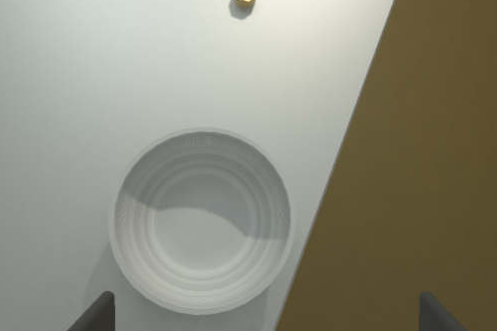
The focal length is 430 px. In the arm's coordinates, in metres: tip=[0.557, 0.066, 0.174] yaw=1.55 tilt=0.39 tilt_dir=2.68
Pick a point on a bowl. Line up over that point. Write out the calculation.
Bowl: pixel (201, 220)
Where the gripper would land: (221, 294)
Gap right in the picture ~ -0.013 m
Gap up in the picture ~ 0.044 m
Picture right, in the arm's axes = (cos(yaw), sin(yaw)) = (cos(1.55), sin(1.55)) = (0.021, 1.000)
Picture up, in the arm's axes = (-sin(yaw), cos(yaw)) = (-1.000, 0.021)
Move = gap right * picture right + gap up * picture up = -0.013 * (0.021, 1.000) + 0.044 * (-1.000, 0.021) = (-0.044, -0.012) m
New position = tip + move = (0.557, 0.066) + (-0.044, -0.012) = (0.513, 0.054) m
Length of the move = sqrt((-0.044)**2 + (-0.012)**2) = 0.046 m
Lined up to begin with (within 0.02 m)? 0.046 >= 0.02, so no
